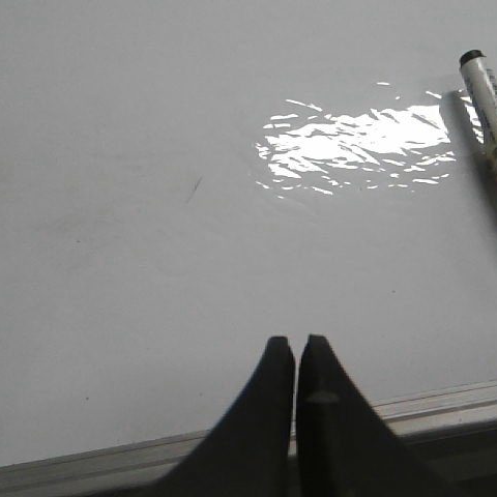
side shift to align with the ledge at pixel (x=483, y=398)	right by 8.7 cm
end effector to the ledge at pixel (x=483, y=398) axial	9.5 cm
